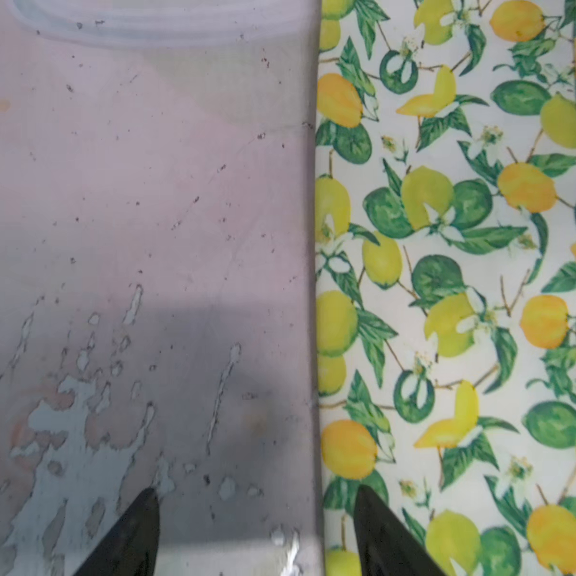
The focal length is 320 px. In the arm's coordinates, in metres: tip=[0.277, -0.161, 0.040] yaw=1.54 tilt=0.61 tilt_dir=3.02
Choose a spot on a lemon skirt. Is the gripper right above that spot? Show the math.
Lemon skirt: pixel (521, 164)
Spot straight below the gripper: (246, 461)
Offset right in the image ≈ 0.125 m
Offset up in the image ≈ 0.119 m
Image right, in the arm's axes = (cos(yaw), sin(yaw)) = (cos(1.54), sin(1.54)) = (0.031, 1.000)
Image up, in the arm's axes = (-sin(yaw), cos(yaw)) = (-1.000, 0.031)
Move = offset right * image right + offset up * image up = 0.125 * (0.031, 1.000) + 0.119 * (-1.000, 0.031) = (-0.115, 0.129) m
Goal = tip + move = (0.277, -0.161) + (-0.115, 0.129) = (0.162, -0.032) m
Length of the move = sqrt((-0.115)^2 + 0.129^2) = 0.173 m
Lined up (within 0.02 m)? 0.173 >= 0.02, so no
